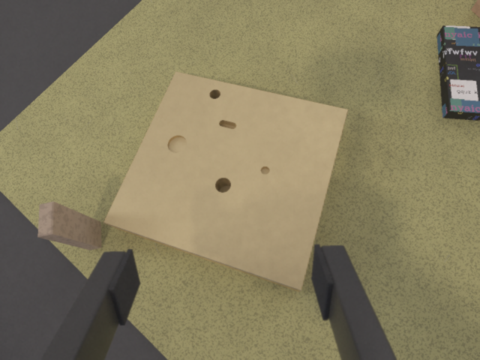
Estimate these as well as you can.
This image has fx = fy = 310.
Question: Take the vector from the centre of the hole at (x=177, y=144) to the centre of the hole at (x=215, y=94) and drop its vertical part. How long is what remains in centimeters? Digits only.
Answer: 5.4

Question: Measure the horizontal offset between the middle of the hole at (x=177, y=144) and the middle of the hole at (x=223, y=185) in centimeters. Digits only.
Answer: 5.2

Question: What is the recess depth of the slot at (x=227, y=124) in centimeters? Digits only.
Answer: 0.6

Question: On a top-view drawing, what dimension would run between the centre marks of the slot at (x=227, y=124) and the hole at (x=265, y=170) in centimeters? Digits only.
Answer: 5.0

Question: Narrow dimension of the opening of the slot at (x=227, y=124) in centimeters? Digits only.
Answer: 0.6

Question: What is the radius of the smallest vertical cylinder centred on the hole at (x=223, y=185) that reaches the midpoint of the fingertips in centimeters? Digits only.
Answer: 6.5

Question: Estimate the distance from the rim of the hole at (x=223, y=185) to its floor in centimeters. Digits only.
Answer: 1.8

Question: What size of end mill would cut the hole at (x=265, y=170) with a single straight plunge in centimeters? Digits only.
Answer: 0.7

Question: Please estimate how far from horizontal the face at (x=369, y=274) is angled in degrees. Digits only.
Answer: 0

